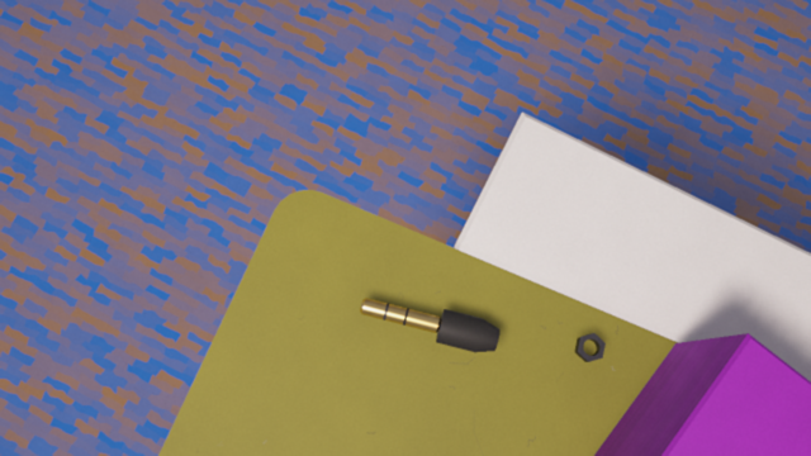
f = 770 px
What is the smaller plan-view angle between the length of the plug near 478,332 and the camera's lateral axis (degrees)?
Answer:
14
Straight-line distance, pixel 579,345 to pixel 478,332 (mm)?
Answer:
40
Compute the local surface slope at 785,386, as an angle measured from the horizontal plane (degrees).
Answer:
0
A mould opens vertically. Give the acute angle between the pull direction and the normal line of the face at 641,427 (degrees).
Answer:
90
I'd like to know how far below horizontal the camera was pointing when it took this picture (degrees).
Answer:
78
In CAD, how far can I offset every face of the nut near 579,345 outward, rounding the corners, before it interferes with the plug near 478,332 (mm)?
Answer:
30
